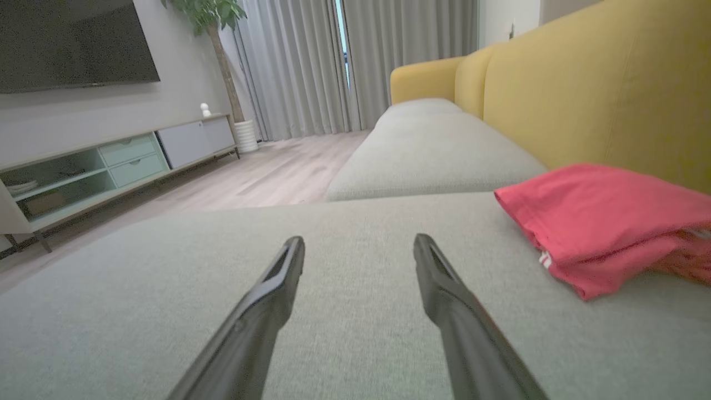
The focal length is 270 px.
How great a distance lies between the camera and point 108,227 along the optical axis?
1.67 meters

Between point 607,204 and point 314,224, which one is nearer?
point 607,204

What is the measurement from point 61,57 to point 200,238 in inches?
91.68

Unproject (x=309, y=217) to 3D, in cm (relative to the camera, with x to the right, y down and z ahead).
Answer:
(-7.4, -0.8, 44.0)

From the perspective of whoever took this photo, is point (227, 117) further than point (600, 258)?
Yes

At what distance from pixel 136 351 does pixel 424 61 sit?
362.2 cm

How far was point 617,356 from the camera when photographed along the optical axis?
0.17 meters

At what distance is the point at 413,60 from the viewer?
3.14m

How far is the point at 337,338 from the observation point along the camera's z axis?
222 millimetres

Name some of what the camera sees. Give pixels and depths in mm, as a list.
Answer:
- TV cabinet [110,160]: 1756 mm

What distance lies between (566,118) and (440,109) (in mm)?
1139

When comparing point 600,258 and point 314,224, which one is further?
point 314,224

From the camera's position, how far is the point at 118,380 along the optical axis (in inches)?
8.57

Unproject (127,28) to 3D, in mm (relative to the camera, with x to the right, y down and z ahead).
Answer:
(-1812, -1537, 2065)

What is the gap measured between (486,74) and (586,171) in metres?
1.35

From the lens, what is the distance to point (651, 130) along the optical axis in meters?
0.45

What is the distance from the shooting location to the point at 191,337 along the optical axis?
0.809 ft

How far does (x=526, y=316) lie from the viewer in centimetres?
21.3
